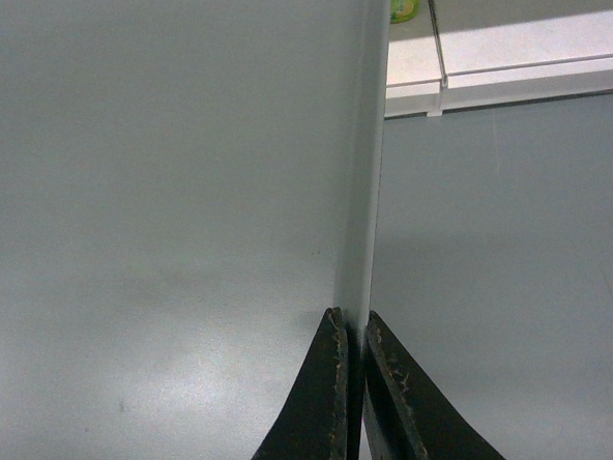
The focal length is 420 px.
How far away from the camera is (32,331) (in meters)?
0.12

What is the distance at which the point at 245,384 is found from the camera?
104mm

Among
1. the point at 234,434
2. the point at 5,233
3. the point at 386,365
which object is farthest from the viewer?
the point at 5,233

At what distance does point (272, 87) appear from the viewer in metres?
0.14

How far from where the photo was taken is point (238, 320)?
0.11 m

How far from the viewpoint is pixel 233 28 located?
14.6cm

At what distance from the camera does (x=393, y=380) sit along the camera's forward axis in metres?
0.07

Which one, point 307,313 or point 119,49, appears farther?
point 119,49

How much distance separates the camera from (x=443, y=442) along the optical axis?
62mm

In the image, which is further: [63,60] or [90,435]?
[63,60]

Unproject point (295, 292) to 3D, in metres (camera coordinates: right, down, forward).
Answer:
(-0.003, 0.016, 0.110)

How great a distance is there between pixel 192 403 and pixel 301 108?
9.0cm

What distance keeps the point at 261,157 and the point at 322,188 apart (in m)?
0.02

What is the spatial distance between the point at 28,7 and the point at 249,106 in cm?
10.7

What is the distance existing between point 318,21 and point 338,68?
0.02 metres

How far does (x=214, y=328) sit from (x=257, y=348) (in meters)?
0.01

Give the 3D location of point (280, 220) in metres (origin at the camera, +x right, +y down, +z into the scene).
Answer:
(-0.007, -0.003, 0.117)

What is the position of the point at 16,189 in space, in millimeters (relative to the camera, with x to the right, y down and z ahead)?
(-95, -13, 135)

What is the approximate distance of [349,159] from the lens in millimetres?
122

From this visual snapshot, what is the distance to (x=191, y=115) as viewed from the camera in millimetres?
135

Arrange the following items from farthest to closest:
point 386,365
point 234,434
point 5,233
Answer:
point 5,233
point 234,434
point 386,365

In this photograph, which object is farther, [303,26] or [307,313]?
[303,26]
